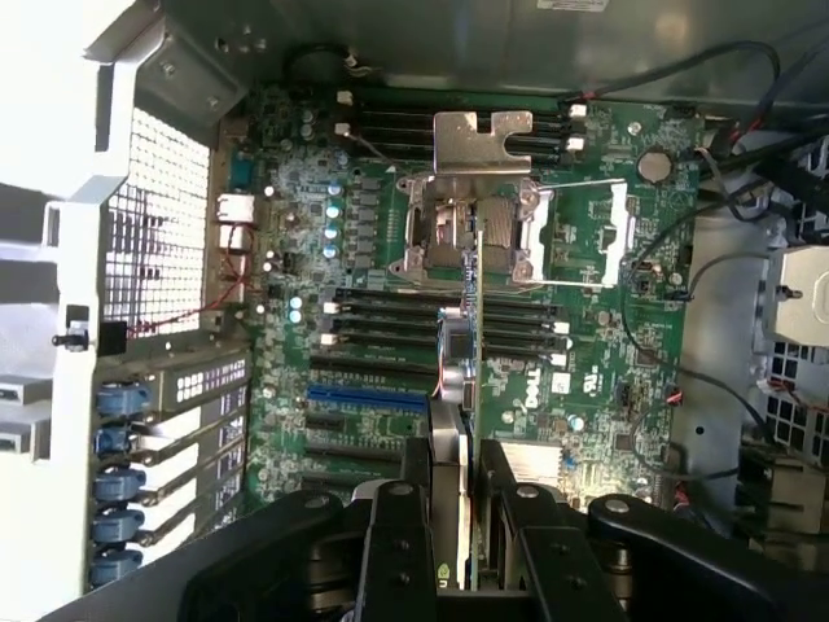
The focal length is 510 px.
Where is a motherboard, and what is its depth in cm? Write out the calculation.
Position in the image: (358, 268)
Edges: (257, 293), (678, 304)
Span in pixels = √((678 - 257)² + (304 - 293)²) = 421 px
Real span ≈ 27.8 cm
Distance from the camera = focal length · real span / span in pixels = 510 · 27.8 / 421 = 33.7 cm
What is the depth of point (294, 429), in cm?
35.4
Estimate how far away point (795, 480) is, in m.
0.256
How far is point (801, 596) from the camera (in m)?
0.074
